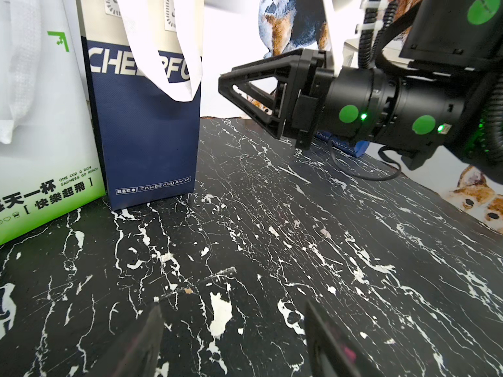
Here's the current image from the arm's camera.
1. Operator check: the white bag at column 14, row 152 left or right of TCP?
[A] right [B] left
B
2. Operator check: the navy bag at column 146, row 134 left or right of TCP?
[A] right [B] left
B
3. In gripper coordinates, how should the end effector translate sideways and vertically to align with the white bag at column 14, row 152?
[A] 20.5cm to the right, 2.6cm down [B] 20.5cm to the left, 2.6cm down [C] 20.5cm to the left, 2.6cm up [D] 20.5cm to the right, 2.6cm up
C
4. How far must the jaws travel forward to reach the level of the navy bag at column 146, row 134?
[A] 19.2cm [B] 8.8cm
A
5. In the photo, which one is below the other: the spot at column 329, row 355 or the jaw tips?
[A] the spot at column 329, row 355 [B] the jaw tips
A
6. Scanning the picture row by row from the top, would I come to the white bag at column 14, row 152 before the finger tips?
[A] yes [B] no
A
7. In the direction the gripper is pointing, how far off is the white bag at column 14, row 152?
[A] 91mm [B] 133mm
B
